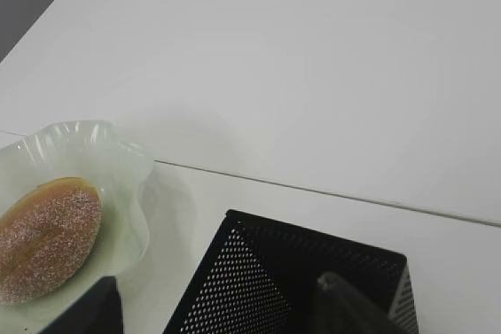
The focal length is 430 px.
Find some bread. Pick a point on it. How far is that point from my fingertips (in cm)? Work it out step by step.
Where the fingertips would meet: pixel (215, 286), depth ~ 12.1 cm
Bread: pixel (35, 240), depth ~ 30.2 cm
Ahead = object depth - fingertip depth = 30.2 - 12.1 = 18.1 cm
Right of the fingertips ~ -12.5 cm
Down from the fingertips ~ 0.6 cm
Total distance = sqrt(ahead**2 + right**2 + down**2) = sqrt(18.1**2 + (-12.5)**2 + 0.6**2) = 22.0 cm
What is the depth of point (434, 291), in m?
0.23
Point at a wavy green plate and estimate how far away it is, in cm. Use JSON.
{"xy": [124, 169], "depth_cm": 34.4}
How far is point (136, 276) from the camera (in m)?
0.32
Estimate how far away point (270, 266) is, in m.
0.21
